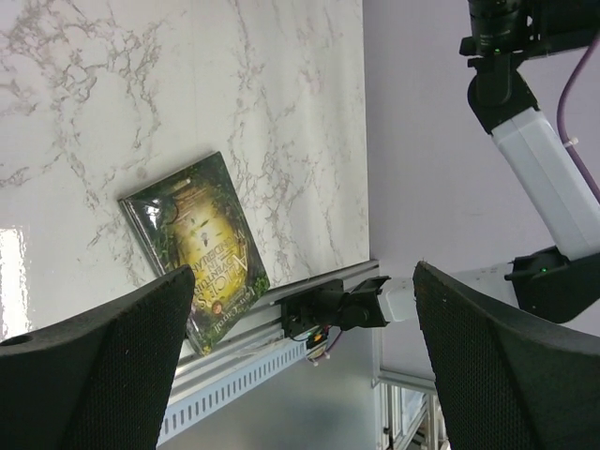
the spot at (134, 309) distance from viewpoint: 10.0 cm
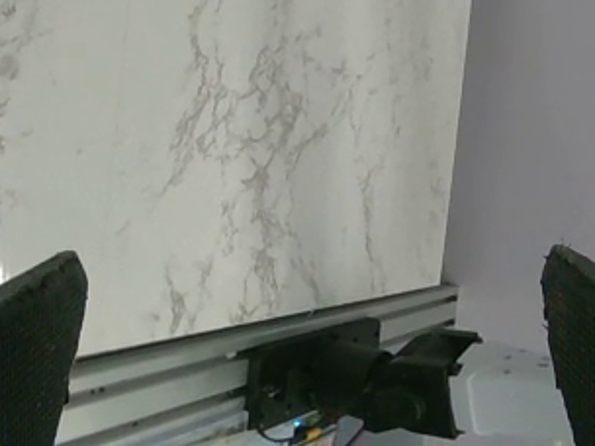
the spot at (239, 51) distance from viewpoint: 55.8 cm
